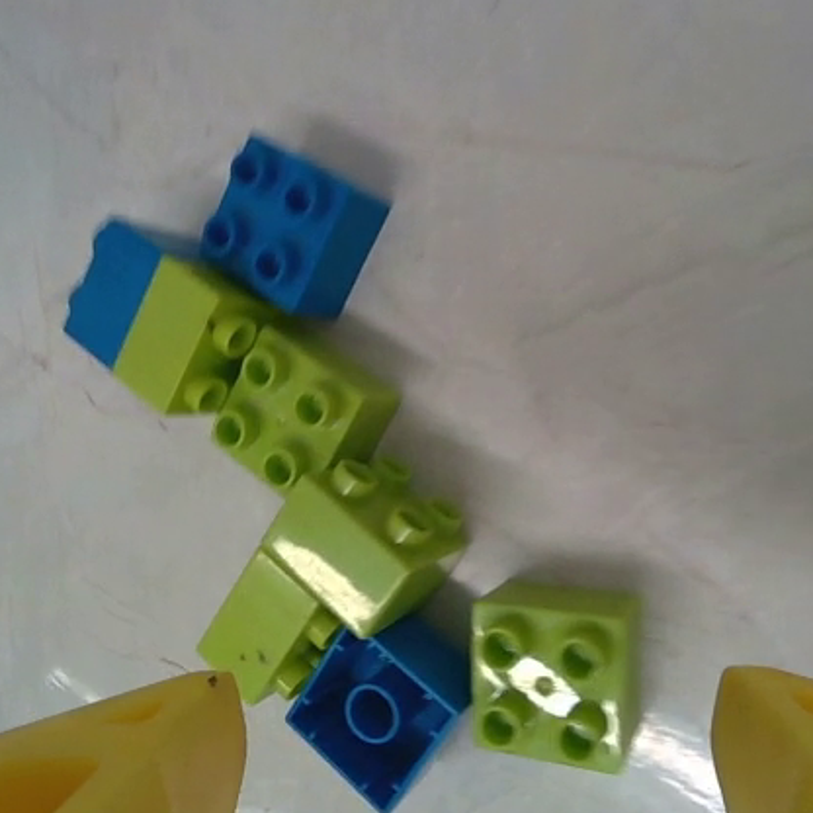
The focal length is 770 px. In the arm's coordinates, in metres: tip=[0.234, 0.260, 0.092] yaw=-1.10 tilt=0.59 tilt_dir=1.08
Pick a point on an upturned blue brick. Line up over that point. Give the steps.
Upturned blue brick: pixel (372, 716)
Spot straight below the gripper: (591, 598)
Gap right in the picture ≈ -0.049 m
Gap up in the picture ≈ -0.029 m
Picture right, in the arm's axes = (cos(yaw), sin(yaw)) = (cos(-1.10), sin(-1.10)) = (0.454, -0.891)
Picture up, in the arm's axes = (-sin(yaw), cos(yaw)) = (0.891, 0.454)
Move = gap right × picture right + gap up × picture up = -0.049 × (0.454, -0.891) + (-0.029) × (0.891, 0.454) = (-0.048, 0.030) m
Goal = tip + move = (0.234, 0.260) + (-0.048, 0.030) = (0.186, 0.290) m
Length of the move = √((-0.048)² + 0.030²) = 0.057 m
Lined up before moving (within 0.02 m)? 0.057 ≥ 0.02, so no
